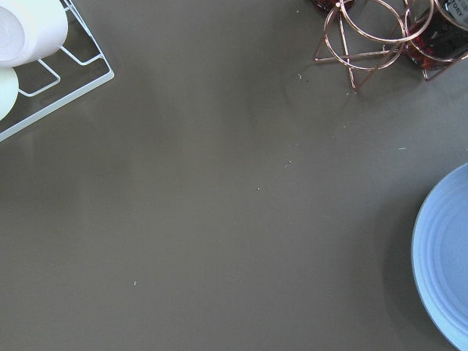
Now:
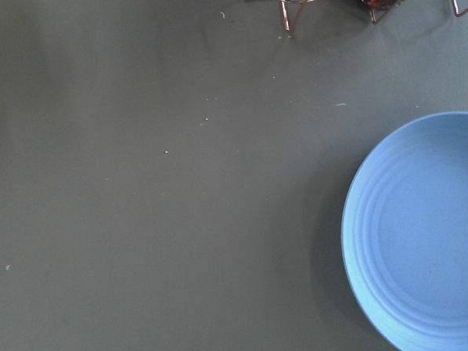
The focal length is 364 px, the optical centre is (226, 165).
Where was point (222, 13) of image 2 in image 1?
[299, 75]
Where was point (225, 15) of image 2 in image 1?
[302, 76]
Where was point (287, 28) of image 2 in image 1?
[353, 86]
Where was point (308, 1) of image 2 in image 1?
[371, 63]
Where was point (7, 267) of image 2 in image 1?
[135, 283]
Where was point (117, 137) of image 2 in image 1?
[218, 177]
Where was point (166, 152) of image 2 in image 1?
[258, 189]
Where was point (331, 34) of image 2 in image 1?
[390, 90]
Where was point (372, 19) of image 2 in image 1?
[425, 77]
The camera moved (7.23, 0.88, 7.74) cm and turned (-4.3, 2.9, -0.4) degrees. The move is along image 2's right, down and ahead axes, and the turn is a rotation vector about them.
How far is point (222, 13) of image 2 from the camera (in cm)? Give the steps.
Match in image 1: (299, 75)
Lens distortion: small
Corrected for the turn = (299, 75) rotated by (4.3, -2.9, 0.4) degrees = (282, 47)
Shift in x = 282 - 222 = 60 px
Pixels from centre = 282 - 226 = 56 px
Depth = (focal length * move right - pixels from centre * move ahead) / shift = (364 * 7.23 - 56 * 7.74) / 60 = (2631.72 - 433.44) / 60 = 2198.28 / 60 = 36.6 cm
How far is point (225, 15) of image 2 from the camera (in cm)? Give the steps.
Match in image 1: (302, 76)
Lens distortion: small
Corrected for the turn = (302, 76) rotated by (4.3, -2.9, 0.4) degrees = (285, 48)
Shift in x = 285 - 225 = 60 px
Pixels from centre = 285 - 226 = 59 px
Depth = (focal length * move right - pixels from centre * move ahead) / shift = (364 * 7.23 - 59 * 7.74) / 60 = (2631.72 - 456.66) / 60 = 2175.06 / 60 = 36.3 cm
